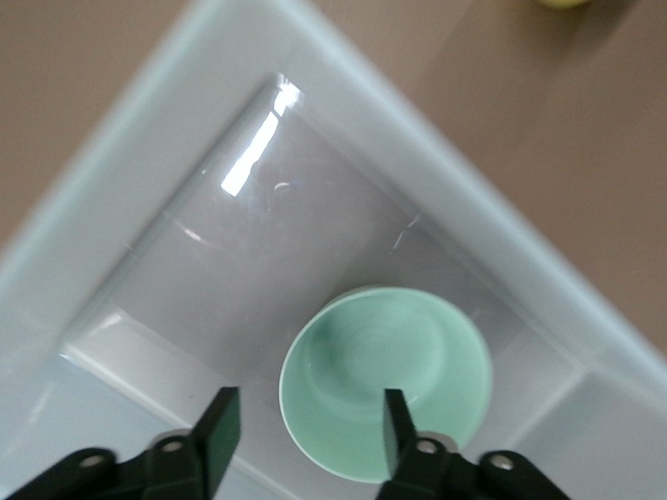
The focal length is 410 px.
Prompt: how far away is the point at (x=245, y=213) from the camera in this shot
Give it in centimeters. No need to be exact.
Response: 24 centimetres

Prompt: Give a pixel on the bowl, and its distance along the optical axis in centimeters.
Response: (x=387, y=380), 28 centimetres

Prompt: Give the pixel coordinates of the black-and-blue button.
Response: no black-and-blue button in this image

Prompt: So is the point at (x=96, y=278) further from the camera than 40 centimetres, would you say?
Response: no

